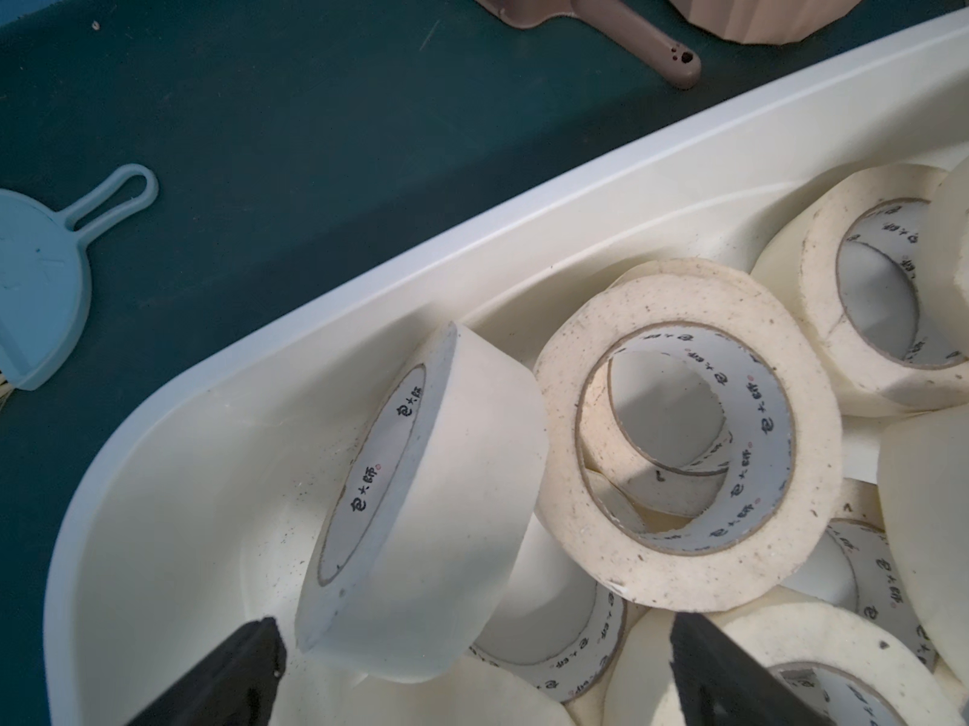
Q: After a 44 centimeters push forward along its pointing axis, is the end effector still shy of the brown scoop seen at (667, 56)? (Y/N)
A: N.
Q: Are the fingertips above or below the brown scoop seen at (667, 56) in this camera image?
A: In the camera image, the fingertips are below the brown scoop seen at (667, 56).
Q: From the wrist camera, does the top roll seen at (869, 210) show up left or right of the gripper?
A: Right.
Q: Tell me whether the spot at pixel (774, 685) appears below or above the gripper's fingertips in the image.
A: In the image, the spot at pixel (774, 685) is below the gripper's fingertips.
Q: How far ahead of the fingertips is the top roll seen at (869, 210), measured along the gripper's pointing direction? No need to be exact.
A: 15 centimeters from the fingertips.
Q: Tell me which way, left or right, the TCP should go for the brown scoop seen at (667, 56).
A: Confirmed: right.
